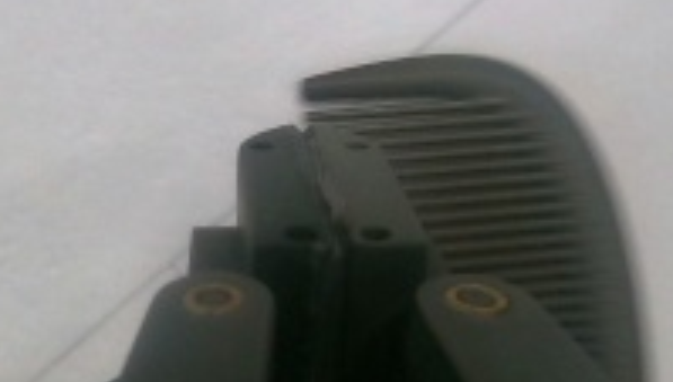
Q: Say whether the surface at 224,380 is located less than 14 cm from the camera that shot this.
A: yes
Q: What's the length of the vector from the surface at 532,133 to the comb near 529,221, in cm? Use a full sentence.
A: Going straight from the surface at 532,133 to the comb near 529,221 covers 1.9 cm.
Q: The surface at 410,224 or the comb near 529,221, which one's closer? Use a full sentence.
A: Of the comb near 529,221 and the surface at 410,224, the lower depth value goes to the surface at 410,224.
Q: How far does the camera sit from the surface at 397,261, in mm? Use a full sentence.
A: The distance between the lens and the surface at 397,261 is 85 mm.
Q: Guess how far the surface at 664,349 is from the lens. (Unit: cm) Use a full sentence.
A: Measured from the camera, the surface at 664,349 is 13.8 cm away.
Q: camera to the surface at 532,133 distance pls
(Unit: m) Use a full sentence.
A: From where the picture was taken, the surface at 532,133 is about 0.135 m away.
